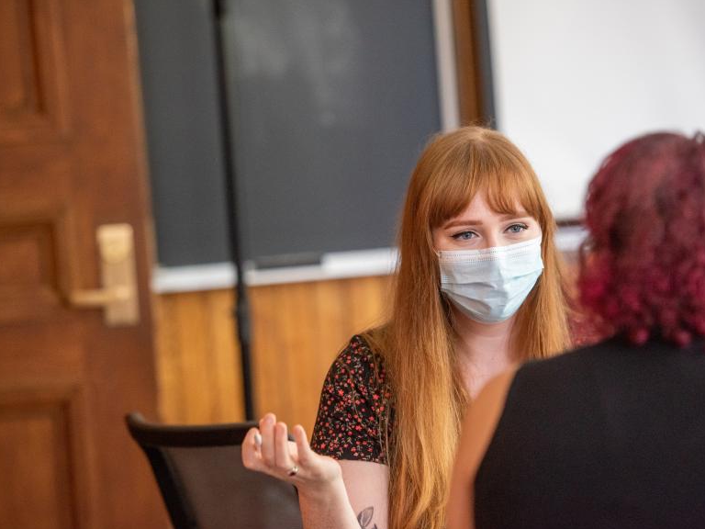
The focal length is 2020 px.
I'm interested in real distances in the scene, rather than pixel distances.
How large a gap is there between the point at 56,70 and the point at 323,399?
186cm

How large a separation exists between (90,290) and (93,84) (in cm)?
49

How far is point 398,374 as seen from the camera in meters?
3.08

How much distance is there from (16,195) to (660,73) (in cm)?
226

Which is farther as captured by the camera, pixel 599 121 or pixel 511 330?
pixel 599 121

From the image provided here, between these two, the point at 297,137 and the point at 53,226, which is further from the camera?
the point at 297,137

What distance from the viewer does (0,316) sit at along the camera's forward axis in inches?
185

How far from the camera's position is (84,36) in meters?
4.73

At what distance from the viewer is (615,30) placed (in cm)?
606

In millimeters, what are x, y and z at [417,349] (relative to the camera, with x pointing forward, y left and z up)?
(3093, -99, -130)

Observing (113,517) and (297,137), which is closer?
(113,517)

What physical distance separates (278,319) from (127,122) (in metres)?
1.29

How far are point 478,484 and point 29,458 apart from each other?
2.95 m

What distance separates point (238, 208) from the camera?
16.8 feet

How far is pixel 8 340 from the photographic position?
4712mm

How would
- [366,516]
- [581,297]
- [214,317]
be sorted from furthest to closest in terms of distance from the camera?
[214,317], [366,516], [581,297]

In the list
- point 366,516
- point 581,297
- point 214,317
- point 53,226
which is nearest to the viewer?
point 581,297

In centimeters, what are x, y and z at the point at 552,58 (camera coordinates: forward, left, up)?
(600, -59, 61)

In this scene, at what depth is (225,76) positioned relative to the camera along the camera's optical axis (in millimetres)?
5110

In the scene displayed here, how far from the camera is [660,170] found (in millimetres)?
1835

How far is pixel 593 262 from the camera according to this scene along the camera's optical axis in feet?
6.35

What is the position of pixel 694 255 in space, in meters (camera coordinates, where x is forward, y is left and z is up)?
(1.81, -0.31, 0.01)

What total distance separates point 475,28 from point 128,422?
3.19 m
